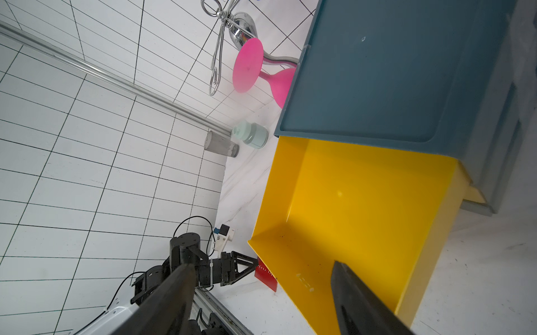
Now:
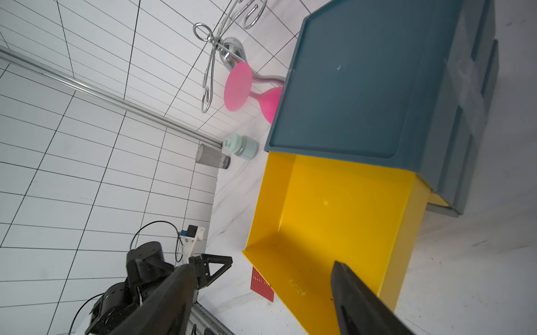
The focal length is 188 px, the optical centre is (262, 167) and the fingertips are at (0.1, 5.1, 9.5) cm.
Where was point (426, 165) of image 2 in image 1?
[471, 150]
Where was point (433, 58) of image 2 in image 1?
[490, 20]
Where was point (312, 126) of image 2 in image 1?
[329, 107]
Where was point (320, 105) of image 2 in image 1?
[339, 83]
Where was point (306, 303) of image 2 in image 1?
[313, 299]
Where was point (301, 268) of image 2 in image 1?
[309, 262]
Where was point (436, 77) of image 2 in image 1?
[493, 40]
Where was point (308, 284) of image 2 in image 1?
[317, 279]
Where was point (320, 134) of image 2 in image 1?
[338, 116]
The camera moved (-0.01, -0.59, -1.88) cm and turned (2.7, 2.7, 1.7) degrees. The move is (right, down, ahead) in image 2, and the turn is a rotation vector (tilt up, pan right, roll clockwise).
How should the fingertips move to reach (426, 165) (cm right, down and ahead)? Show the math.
Match in image 1: (471, 150)
Lens distortion: small
Without the rotation = (471, 150) rotated by (-2.7, -2.7, -1.7) degrees = (451, 154)
Disparity in x = 451 - 426 = 25 px
Pixels from centre = 451 - 262 = 189 px
Depth = (focal length · move right - pixels from centre · move ahead) / disparity = (188 · (-0.01) - 189 · (-1.88)) / 25 = (-1.88 - (-355.32)) / 25 = 353.44 / 25 = 14.1 cm
Right of the camera = (x - centre x) · depth / focal length = (426 - 262) · 14.1 / 188 = 12.3 cm
Down from the camera = (y - centre y) · depth / focal length = (165 - 167) · 14.1 / 188 = -0.1 cm
Offset = (right, down, depth) - fingertips = (12.3, -0.1, 14.1) - (0.1, 5.1, 9.5) = (12.2, -5.2, 4.6) cm
Between the fingers? no
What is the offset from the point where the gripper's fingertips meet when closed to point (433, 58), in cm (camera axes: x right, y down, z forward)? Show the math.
Match in image 1: (490, 20)
Lens distortion: small
Without the rotation = (490, 20) rotated by (-2.7, -2.7, -1.7) degrees = (458, 35)
Disparity in x = 458 - 433 = 25 px
Pixels from centre = 458 - 262 = 196 px
Depth = (focal length · move right - pixels from centre · move ahead) / disparity = (188 · (-0.01) - 196 · (-1.88)) / 25 = (-1.88 - (-368.48)) / 25 = 366.6 / 25 = 14.7 cm
Right of the camera ≈ 13.5 cm
Down from the camera ≈ -8.0 cm
Offset = (right, down, depth) - fingertips = (13.5, -8.0, 14.7) - (0.1, 5.1, 9.5) = (13.4, -13.1, 5.2) cm
Between the fingers? no
